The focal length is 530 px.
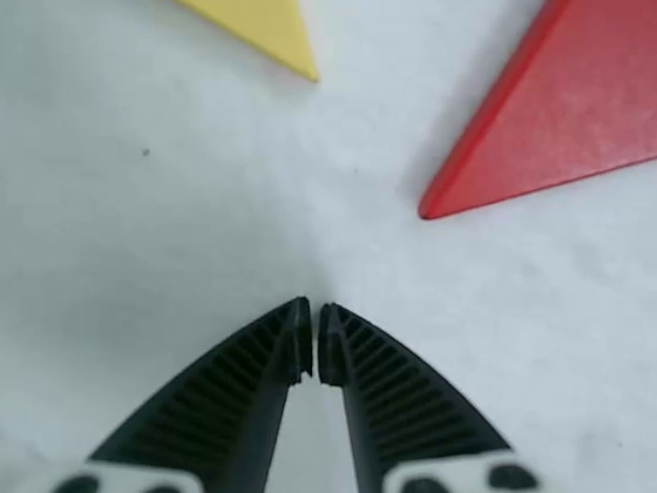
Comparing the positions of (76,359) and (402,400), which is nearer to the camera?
(402,400)

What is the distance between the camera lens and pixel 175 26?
101 millimetres

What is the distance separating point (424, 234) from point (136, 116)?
65 mm

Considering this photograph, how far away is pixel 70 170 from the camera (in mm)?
111

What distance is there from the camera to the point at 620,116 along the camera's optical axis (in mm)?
99

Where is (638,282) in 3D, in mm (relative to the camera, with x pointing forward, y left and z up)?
(120, -71, -8)

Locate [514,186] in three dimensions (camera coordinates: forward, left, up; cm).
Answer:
(10.4, -3.7, 1.2)

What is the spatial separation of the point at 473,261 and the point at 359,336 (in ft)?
0.10

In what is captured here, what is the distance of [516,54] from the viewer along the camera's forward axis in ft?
0.33

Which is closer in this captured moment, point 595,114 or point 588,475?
point 595,114

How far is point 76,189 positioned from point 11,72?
2.5 cm

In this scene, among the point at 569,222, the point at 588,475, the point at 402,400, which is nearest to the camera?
the point at 402,400

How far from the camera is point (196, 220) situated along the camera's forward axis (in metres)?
0.12

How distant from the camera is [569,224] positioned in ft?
0.38

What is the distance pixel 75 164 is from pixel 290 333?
0.186 feet

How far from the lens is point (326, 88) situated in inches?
4.14

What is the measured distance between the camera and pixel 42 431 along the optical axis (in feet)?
0.44

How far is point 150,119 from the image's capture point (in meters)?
0.11

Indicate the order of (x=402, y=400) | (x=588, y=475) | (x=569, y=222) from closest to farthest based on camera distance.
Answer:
1. (x=402, y=400)
2. (x=569, y=222)
3. (x=588, y=475)

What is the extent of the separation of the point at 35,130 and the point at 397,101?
0.240 feet

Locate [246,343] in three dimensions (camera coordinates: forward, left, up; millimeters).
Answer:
(109, 17, -20)

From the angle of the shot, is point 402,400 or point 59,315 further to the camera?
point 59,315

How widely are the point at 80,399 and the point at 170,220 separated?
54 millimetres
